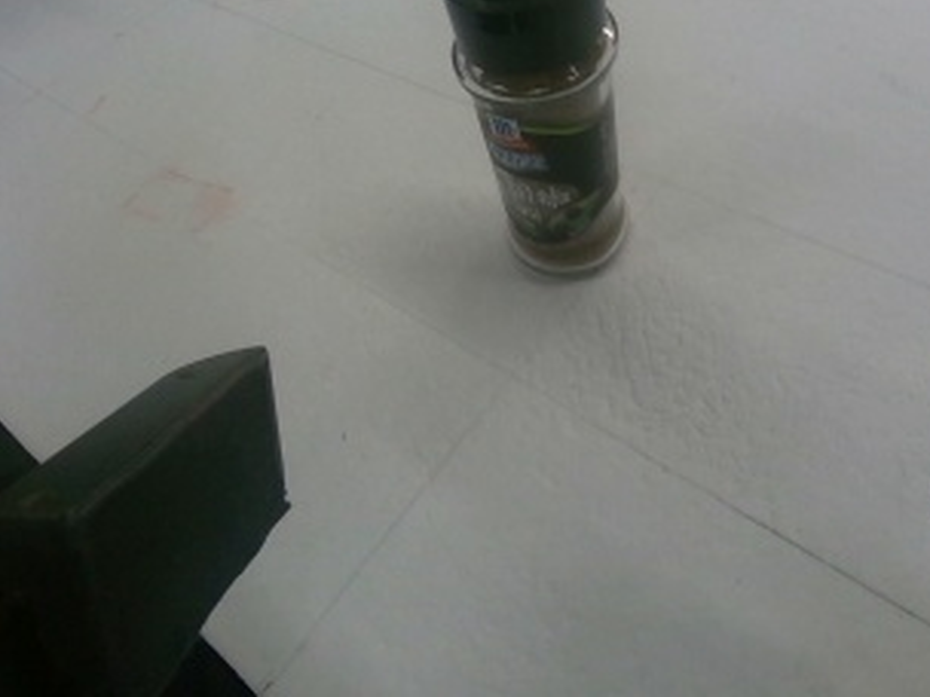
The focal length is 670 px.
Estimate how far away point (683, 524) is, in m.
0.178
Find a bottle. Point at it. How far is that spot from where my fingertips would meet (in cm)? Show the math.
Where the fingertips would meet: at (599, 368), depth ≈ 11.2 cm
Bottle: at (536, 44), depth ≈ 14.8 cm
Ahead = object depth − fingertip depth = 14.8 − 11.2 = 3.6 cm
Right of the fingertips ≈ -1.1 cm
Down from the fingertips ≈ -7.0 cm
Straight-line distance = √(ahead² + right² + down²) = √(3.6² + (-1.1)² + (-7.0)²) = 7.9 cm
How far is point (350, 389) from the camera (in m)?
0.215
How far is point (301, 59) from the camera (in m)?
0.313
